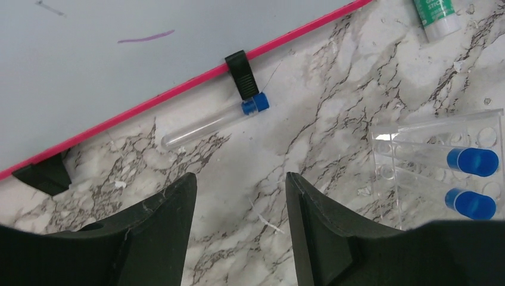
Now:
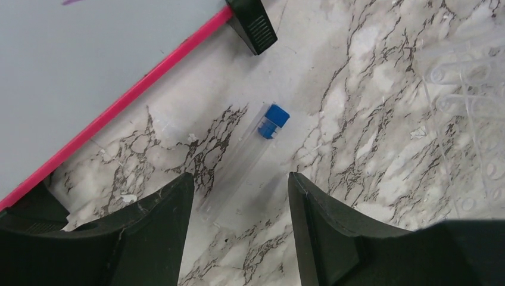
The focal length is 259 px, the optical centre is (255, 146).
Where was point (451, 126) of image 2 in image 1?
[392, 192]
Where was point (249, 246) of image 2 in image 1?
[204, 251]
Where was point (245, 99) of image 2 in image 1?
[229, 130]
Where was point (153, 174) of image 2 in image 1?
[144, 170]
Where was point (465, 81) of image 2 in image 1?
[408, 159]
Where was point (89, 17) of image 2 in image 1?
[131, 52]
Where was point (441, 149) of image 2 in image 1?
[381, 210]
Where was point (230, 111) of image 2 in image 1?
[216, 136]
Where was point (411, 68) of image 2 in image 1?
[365, 138]
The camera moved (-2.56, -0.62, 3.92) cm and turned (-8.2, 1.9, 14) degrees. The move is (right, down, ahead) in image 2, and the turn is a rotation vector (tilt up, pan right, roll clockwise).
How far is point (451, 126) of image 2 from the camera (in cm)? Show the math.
In image 1: (392, 192)
Lens distortion: small
With the camera's turn undone = (392, 192) rotated by (8.2, -1.9, -14) degrees = (383, 122)
Disparity in x = 383 - 451 = -68 px
Pixels from centre = 383 - 255 = 128 px
Depth = (focal length · move right - pixels from centre · move ahead) / disparity = (259 · (-2.56) - 128 · 3.92) / (-68) = (-663.04 - 501.76) / (-68) = -1164.8 / (-68) = 17.1 cm
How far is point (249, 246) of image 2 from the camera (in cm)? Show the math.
In image 1: (204, 251)
Lens distortion: small
With the camera's turn undone = (204, 251) rotated by (8.2, -1.9, -14) degrees = (219, 220)
Disparity in x = 219 - 249 = -30 px
Pixels from centre = 219 - 255 = -36 px
Depth = (focal length · move right - pixels from centre · move ahead) / disparity = (259 · (-2.56) - (-36) · 3.92) / (-30) = (-663.04 - (-141.12)) / (-30) = -521.92 / (-30) = 17.4 cm
